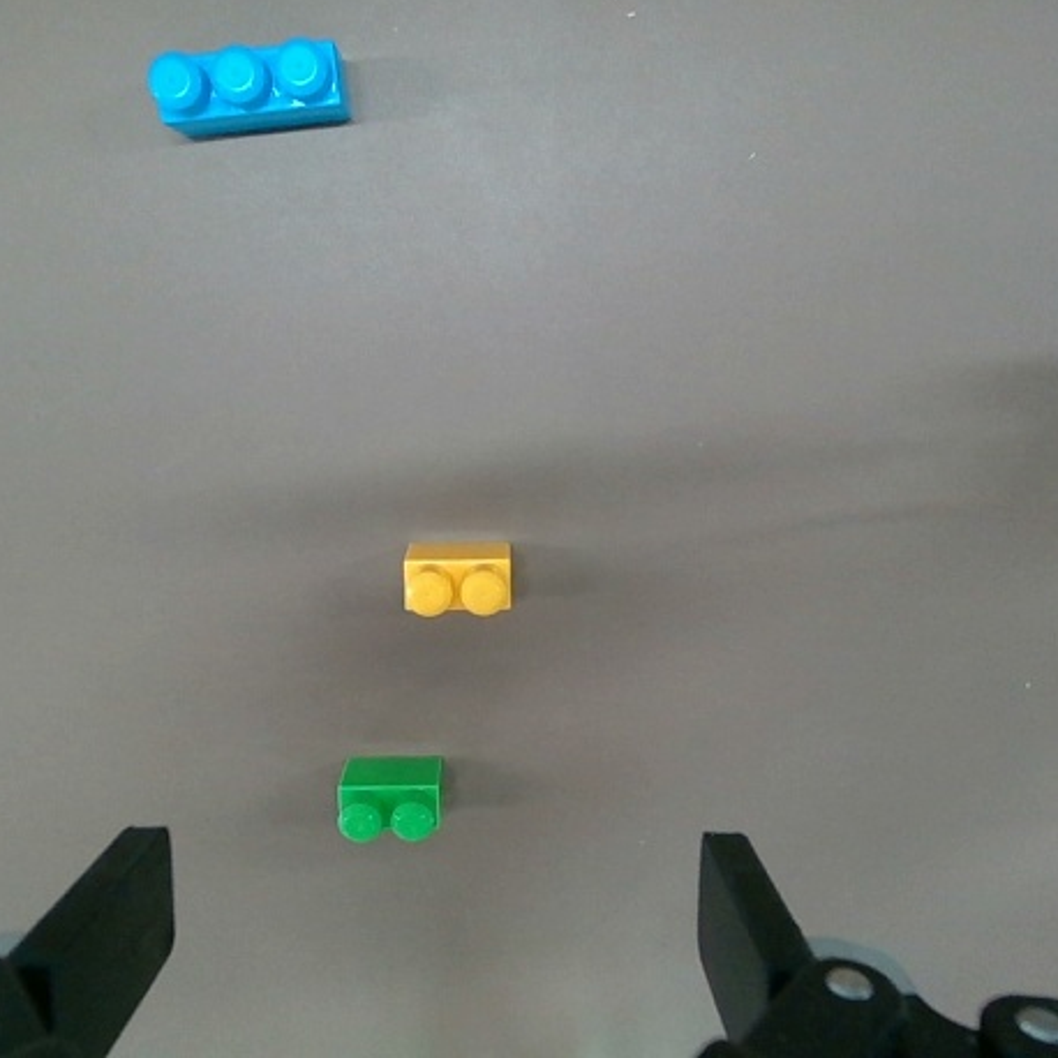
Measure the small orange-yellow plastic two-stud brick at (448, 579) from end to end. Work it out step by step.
Actual span ≈ 5.9 cm
Endpoints: (405, 579), (509, 579)
Span in the image = 509 − 405 = 104 px
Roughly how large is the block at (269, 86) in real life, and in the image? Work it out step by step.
Actual span ≈ 9.6 cm
Endpoints: (152, 98), (346, 79)
Span in the image = √((346 − 152)² + (98 − 79)²) = 195 px
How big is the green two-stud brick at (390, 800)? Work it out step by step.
Actual span ≈ 6.2 cm
Endpoints: (338, 800), (440, 800)
Span in the image = 440 − 338 = 102 px
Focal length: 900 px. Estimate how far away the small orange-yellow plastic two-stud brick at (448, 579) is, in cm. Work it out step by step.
Depth = focal length × actual span ÷ span in the image = 900 × 5.9 ÷ 104 = 51.1 cm
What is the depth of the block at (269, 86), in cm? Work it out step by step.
Depth = focal length × actual span ÷ span in the image = 900 × 9.6 ÷ 195 = 44.3 cm
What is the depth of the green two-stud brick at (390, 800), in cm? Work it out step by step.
Depth = focal length × actual span ÷ span in the image = 900 × 6.2 ÷ 102 = 54.7 cm
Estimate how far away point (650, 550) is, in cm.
55.5
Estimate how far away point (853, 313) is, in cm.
52.4
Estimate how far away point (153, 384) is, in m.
0.52
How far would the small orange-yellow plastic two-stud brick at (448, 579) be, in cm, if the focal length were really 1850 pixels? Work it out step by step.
Depth = focal length × actual span ÷ span in the image = 1850 × 5.9 ÷ 104 = 105.0 cm
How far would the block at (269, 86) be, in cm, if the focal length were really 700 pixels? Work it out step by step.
Depth = focal length × actual span ÷ span in the image = 700 × 9.6 ÷ 195 = 34.5 cm
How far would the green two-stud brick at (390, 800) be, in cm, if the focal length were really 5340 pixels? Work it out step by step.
Depth = focal length × actual span ÷ span in the image = 5340 × 6.2 ÷ 102 = 324.6 cm
